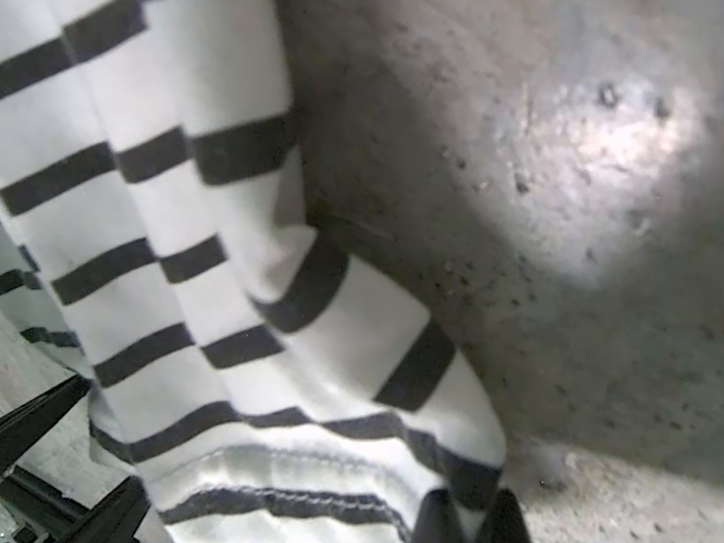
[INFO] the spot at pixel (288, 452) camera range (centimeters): 14.2
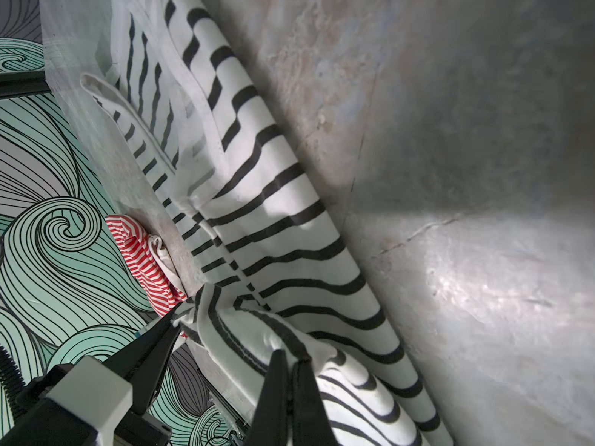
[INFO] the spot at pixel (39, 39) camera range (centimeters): 38.3
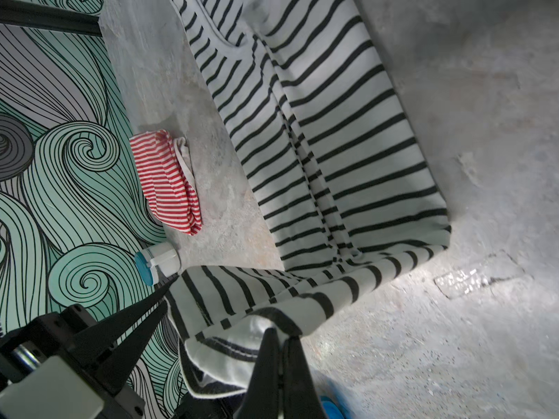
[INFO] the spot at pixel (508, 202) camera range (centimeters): 15.1
